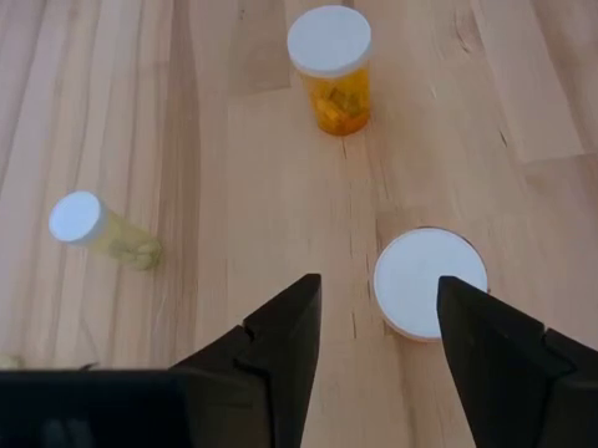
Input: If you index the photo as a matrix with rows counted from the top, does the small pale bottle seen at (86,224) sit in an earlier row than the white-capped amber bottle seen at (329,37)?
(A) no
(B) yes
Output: (A) no
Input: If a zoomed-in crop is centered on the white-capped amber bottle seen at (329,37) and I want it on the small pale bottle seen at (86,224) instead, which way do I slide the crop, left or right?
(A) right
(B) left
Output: (B) left
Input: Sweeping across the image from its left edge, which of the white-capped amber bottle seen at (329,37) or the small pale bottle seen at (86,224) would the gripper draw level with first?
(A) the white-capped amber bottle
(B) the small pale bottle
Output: (B) the small pale bottle
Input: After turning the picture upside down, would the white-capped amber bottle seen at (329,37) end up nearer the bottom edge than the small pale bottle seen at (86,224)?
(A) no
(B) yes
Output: (B) yes
